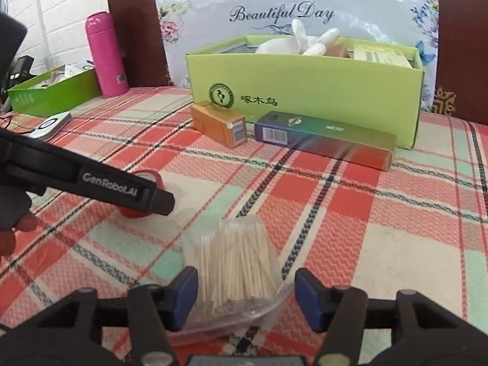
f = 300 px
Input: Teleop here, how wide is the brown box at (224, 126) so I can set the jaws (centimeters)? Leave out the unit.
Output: 3.6
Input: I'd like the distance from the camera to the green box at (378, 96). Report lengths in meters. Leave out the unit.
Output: 0.262
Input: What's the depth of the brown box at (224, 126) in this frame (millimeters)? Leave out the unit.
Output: 305
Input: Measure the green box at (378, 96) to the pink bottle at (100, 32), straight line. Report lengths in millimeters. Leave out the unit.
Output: 543
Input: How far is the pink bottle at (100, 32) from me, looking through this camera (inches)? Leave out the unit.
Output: 19.7
